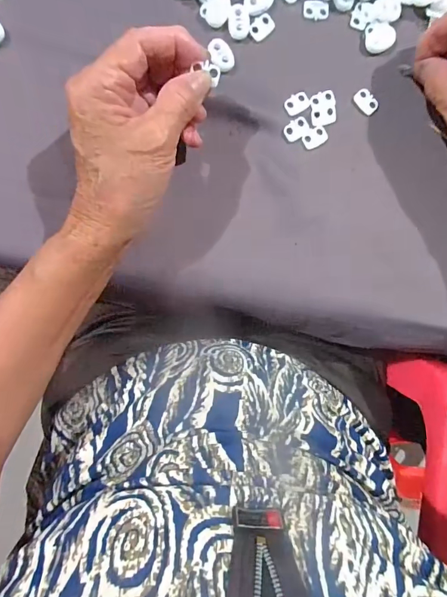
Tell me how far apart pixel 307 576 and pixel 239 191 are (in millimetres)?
240

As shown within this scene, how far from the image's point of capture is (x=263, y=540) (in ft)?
0.604

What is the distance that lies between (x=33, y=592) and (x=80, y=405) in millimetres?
162

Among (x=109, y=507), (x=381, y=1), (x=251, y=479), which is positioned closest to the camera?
(x=109, y=507)

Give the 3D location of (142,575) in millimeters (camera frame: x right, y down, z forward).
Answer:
(-37, 125, 164)

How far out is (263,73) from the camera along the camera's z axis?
0.275 meters

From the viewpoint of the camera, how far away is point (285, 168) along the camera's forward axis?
27.7 cm

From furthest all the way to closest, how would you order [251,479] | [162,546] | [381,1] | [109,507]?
[381,1] > [251,479] > [109,507] > [162,546]

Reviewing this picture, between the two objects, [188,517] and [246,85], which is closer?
[188,517]

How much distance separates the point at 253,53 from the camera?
27.5 cm

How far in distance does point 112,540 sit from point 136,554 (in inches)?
0.59

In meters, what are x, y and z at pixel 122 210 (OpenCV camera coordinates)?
(-0.059, -0.051, 0.217)

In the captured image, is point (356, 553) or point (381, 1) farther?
point (381, 1)

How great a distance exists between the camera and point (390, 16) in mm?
274

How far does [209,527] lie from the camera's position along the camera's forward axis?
0.187 meters

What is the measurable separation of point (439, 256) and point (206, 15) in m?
0.292

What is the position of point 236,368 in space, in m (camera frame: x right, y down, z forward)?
(0.010, 0.057, 0.296)

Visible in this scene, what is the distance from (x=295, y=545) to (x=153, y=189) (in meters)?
0.209

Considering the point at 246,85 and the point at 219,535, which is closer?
the point at 219,535

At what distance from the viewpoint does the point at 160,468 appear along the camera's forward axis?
9.39 inches

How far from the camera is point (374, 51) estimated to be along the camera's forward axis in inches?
10.87

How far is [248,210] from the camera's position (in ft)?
0.912

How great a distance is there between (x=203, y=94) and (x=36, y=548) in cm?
26.8
